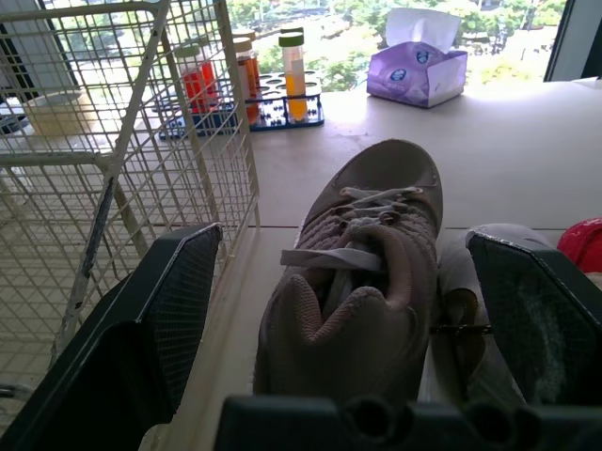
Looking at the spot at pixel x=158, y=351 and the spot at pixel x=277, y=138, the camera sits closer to the spot at pixel x=158, y=351.
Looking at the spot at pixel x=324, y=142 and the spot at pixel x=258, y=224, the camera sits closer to the spot at pixel x=258, y=224.
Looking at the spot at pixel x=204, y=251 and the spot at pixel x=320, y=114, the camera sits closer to the spot at pixel x=204, y=251.
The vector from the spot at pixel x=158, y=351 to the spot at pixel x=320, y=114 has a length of 51.8cm.
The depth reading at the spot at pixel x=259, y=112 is 53.7cm.
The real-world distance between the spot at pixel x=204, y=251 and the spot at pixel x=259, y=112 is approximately 48.1cm.
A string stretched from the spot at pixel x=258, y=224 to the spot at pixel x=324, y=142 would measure 20.0cm.
